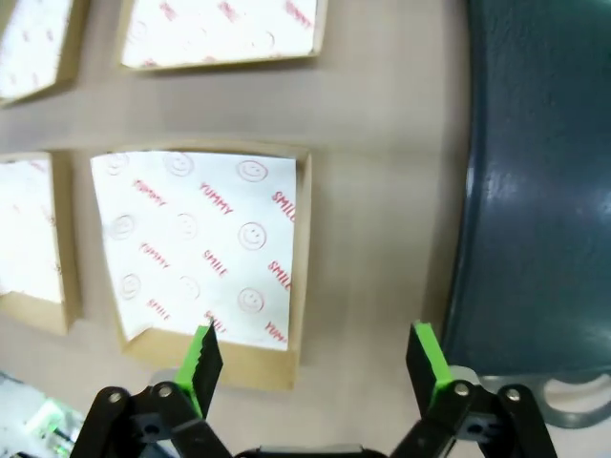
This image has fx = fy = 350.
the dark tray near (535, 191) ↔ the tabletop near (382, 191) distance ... 9.7 centimetres
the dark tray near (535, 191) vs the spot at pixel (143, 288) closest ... the dark tray near (535, 191)
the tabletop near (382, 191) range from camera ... 19.9 centimetres
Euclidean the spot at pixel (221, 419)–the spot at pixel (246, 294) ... 11.9 centimetres
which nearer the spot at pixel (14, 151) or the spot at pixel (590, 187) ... the spot at pixel (590, 187)
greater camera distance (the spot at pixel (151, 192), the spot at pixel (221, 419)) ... the spot at pixel (221, 419)
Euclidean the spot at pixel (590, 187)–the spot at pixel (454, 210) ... 10.2 centimetres
